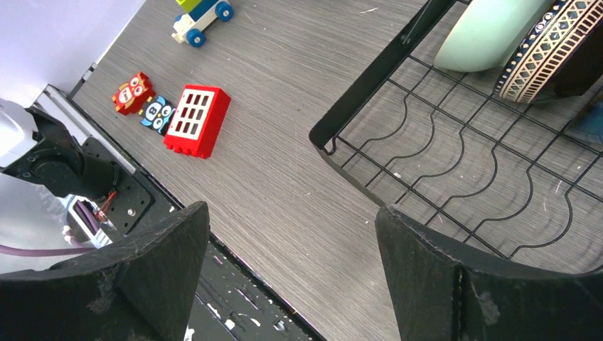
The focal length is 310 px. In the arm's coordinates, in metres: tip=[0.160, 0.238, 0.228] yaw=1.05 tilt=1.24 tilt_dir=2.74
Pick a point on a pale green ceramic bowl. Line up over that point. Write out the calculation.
Pale green ceramic bowl: at (495, 23)
Going straight down, the gripper lands at: (358, 252)
Offset right in the picture ≈ 0.144 m
Offset up in the picture ≈ 0.173 m
Picture right, in the arm's axes = (cos(yaw), sin(yaw)) = (cos(1.05), sin(1.05)) = (0.498, 0.867)
Picture up, in the arm's axes = (-sin(yaw), cos(yaw)) = (-0.867, 0.498)
Move = offset right × picture right + offset up × picture up = 0.144 × (0.498, 0.867) + 0.173 × (-0.867, 0.498) = (-0.078, 0.211) m
Goal = tip + move = (0.160, 0.238) + (-0.078, 0.211) = (0.082, 0.449) m
Distance to move = √((-0.078)² + 0.211²) = 0.225 m
Lined up before moving (within 0.02 m)? 0.225 ≥ 0.02, so no
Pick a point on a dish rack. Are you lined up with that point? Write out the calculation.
Dish rack: at (459, 155)
Going straight down, the gripper lands at: (358, 252)
Offset right in the picture ≈ 0.113 m
Offset up in the picture ≈ 0.088 m
Picture right, in the arm's axes = (cos(yaw), sin(yaw)) = (cos(1.05), sin(1.05)) = (0.498, 0.867)
Picture up, in the arm's axes = (-sin(yaw), cos(yaw)) = (-0.867, 0.498)
Move = offset right × picture right + offset up × picture up = 0.113 × (0.498, 0.867) + 0.088 × (-0.867, 0.498) = (-0.020, 0.142) m
Goal = tip + move = (0.160, 0.238) + (-0.020, 0.142) = (0.140, 0.380) m
Distance to move = √((-0.020)² + 0.142²) = 0.143 m
Lined up (within 0.02 m)? 0.143 ≥ 0.02, so no
